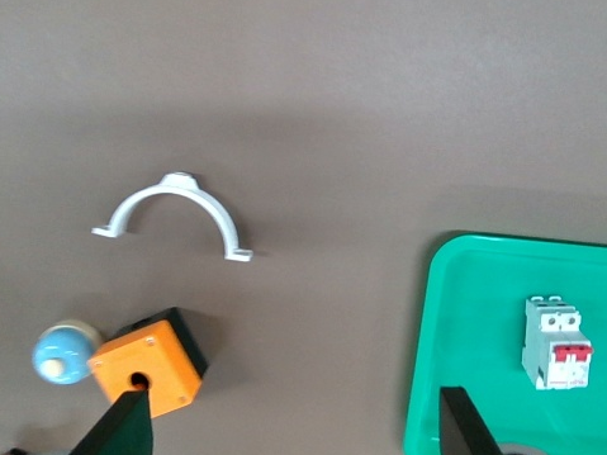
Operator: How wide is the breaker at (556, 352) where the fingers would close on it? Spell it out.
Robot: Sixty-one millimetres
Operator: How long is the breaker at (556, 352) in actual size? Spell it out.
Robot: Eighty-five millimetres
